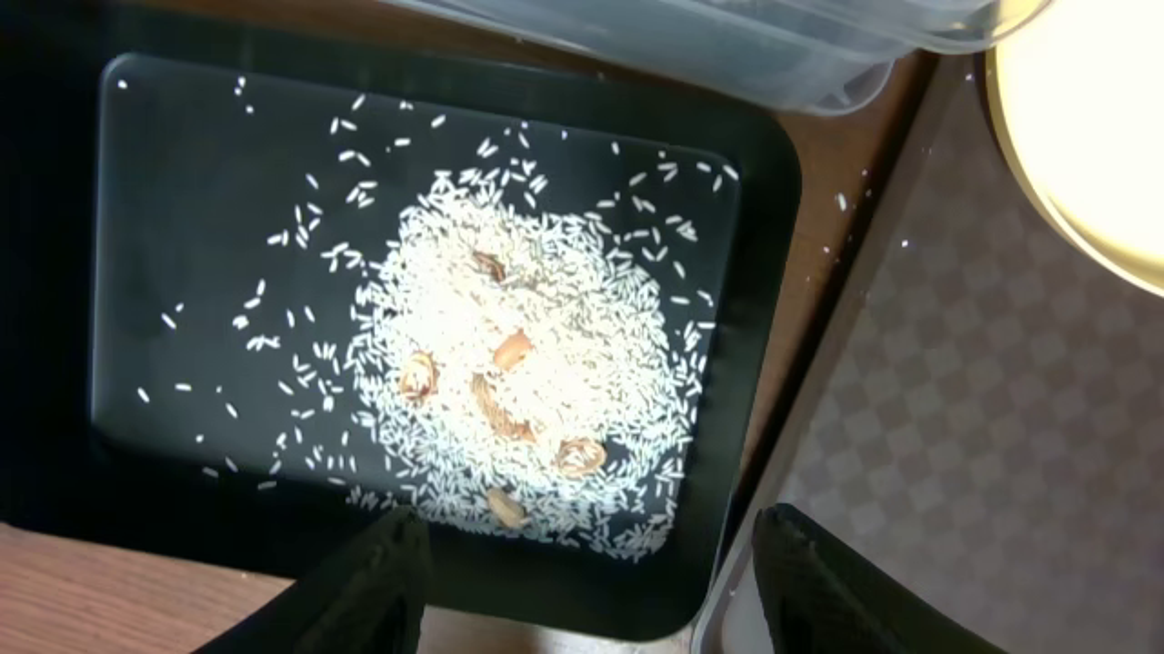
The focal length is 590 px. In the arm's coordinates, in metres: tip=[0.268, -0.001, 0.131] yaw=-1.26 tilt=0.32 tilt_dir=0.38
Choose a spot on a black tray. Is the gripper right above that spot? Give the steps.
Black tray: at (99, 491)
Spot straight below the gripper: (591, 368)
Offset right in the image: about -0.201 m
Offset up in the image: about -0.055 m
Image right, in the arm's axes = (cos(yaw), sin(yaw)) = (cos(-1.26), sin(-1.26)) = (0.306, -0.952)
Image up, in the arm's axes = (-sin(yaw), cos(yaw)) = (0.952, 0.306)
Move = offset right * image right + offset up * image up = -0.201 * (0.306, -0.952) + (-0.055) * (0.952, 0.306) = (-0.114, 0.175) m
New position = tip + move = (0.268, -0.001) + (-0.114, 0.175) = (0.154, 0.174) m
Length of the move = sqrt((-0.114)^2 + 0.175^2) = 0.209 m
Lined up (within 0.02 m)? 0.209 >= 0.02, so no
